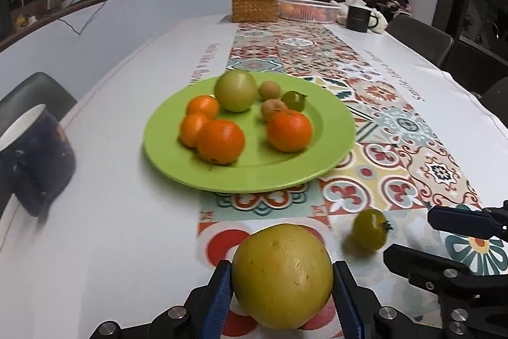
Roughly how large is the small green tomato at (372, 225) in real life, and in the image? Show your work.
True size ≈ 2.8 cm
Edges: (362, 248), (379, 210)
Size in the image = √((379 - 362)² + (248 - 210)²) = 42 px
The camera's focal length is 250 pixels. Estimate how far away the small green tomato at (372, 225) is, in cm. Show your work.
Distance from the camera = focal length × true size / size in the image = 250 × 2.8 / 42 = 16.7 cm
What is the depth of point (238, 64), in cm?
38.5
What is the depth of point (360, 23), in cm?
67.2
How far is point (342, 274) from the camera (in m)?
0.105
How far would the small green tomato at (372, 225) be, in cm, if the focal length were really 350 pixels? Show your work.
Distance from the camera = focal length × true size / size in the image = 350 × 2.8 / 42 = 23.3 cm
